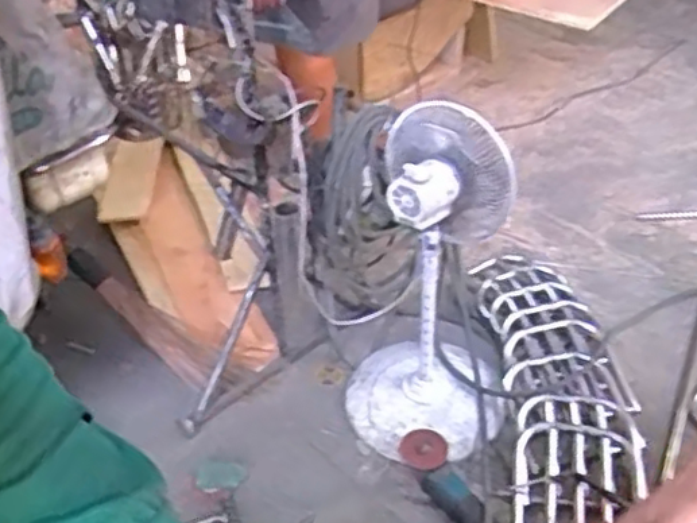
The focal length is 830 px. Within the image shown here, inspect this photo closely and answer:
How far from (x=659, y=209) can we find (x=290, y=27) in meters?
1.302

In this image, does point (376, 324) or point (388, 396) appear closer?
point (388, 396)

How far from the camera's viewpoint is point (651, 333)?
199.1 cm

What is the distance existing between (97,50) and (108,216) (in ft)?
1.782

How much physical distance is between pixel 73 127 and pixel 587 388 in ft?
3.778

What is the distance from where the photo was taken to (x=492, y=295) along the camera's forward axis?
6.579 ft

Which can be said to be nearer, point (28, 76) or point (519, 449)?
point (28, 76)

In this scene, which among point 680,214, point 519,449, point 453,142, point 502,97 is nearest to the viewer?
point 453,142

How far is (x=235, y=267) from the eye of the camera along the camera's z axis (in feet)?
6.984

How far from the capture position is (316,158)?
5.716ft

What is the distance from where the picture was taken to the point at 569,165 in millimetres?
2538

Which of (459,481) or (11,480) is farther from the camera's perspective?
(459,481)

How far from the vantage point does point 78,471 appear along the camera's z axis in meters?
0.410

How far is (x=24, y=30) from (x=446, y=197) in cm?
71.1

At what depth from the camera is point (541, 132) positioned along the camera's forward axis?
106.83 inches

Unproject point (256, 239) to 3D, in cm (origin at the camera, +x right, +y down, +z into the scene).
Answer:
(-18.4, -4.5, 166.7)

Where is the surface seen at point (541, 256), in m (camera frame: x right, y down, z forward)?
(0.495, -0.012, 2.137)

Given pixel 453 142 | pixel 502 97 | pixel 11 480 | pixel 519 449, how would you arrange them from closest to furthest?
pixel 11 480
pixel 453 142
pixel 519 449
pixel 502 97

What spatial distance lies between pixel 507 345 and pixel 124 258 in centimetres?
103.8

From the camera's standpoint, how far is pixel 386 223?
1.778m

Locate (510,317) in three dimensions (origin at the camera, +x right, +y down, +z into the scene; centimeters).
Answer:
(37.4, 12.9, 192.2)

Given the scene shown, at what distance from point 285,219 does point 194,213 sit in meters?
0.776

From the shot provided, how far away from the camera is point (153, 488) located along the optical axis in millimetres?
417
